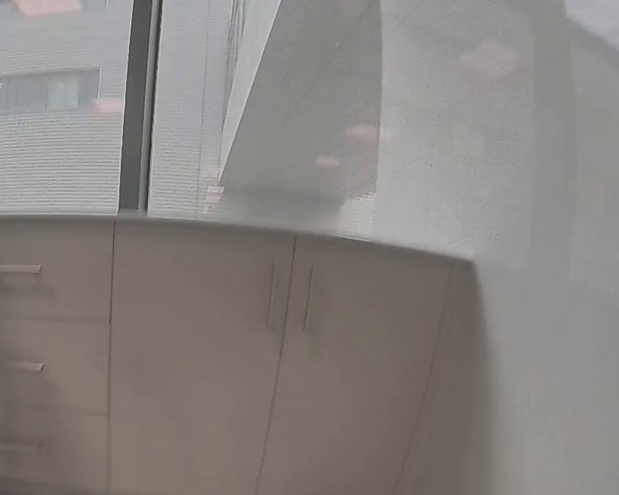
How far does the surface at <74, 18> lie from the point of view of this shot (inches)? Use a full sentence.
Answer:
From where the picture was taken, the surface at <74, 18> is about 47.5 inches away.
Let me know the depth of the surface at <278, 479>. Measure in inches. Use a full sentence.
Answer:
Seen from the camera, the surface at <278, 479> lies at a depth of 33.6 inches.
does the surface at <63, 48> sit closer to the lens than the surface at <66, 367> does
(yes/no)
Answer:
no
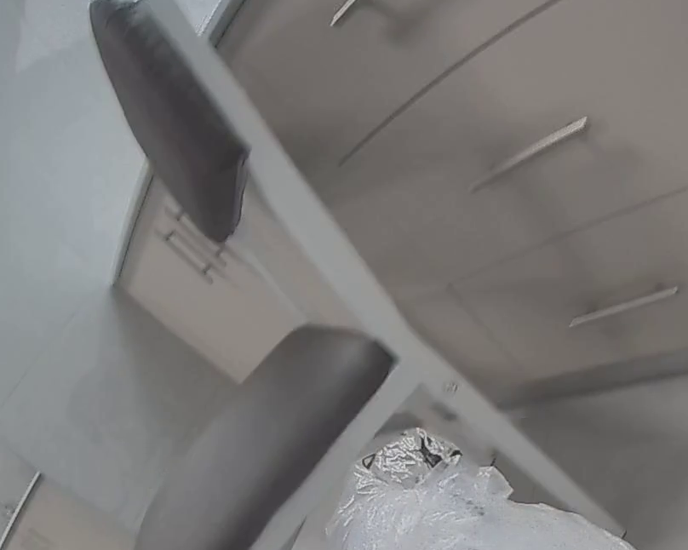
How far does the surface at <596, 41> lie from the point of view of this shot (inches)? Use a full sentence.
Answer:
From where the picture was taken, the surface at <596, 41> is about 13.8 inches away.
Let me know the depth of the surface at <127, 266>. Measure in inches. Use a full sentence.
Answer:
Seen from the camera, the surface at <127, 266> lies at a depth of 42.7 inches.
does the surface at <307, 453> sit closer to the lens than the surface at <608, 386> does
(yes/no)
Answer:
yes
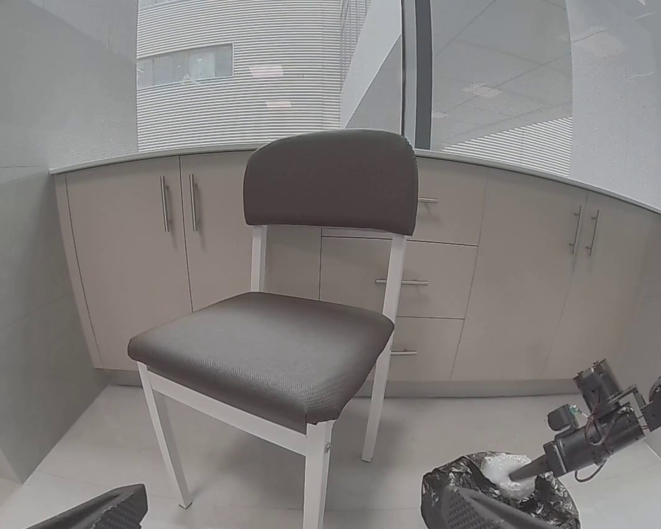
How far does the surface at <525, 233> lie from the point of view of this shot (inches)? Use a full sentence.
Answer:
From where the picture was taken, the surface at <525, 233> is about 35.3 inches away.
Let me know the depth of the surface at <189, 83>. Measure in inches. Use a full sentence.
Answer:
Seen from the camera, the surface at <189, 83> lies at a depth of 48.5 inches.
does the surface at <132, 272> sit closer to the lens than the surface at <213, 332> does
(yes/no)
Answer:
no
